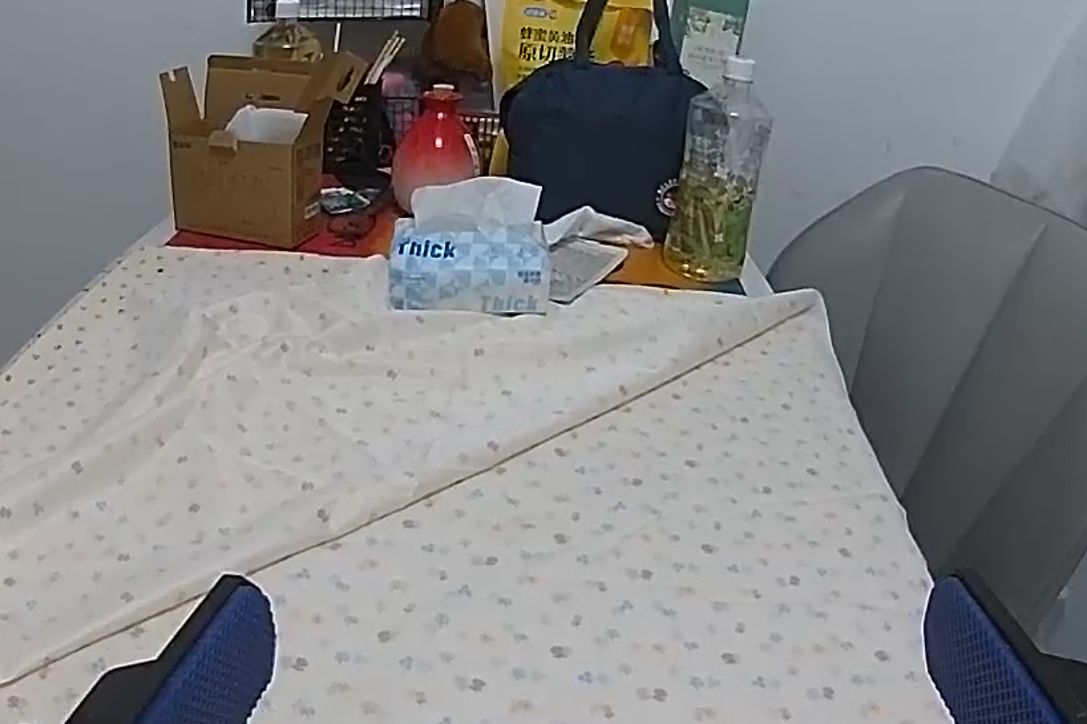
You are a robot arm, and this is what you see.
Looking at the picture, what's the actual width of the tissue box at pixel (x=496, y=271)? 7.1 cm
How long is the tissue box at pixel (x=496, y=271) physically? 13.4 cm
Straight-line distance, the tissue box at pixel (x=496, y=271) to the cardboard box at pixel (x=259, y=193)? 28.4 cm
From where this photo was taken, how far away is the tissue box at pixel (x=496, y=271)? 67.7 cm
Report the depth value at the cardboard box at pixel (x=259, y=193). 76.3 cm
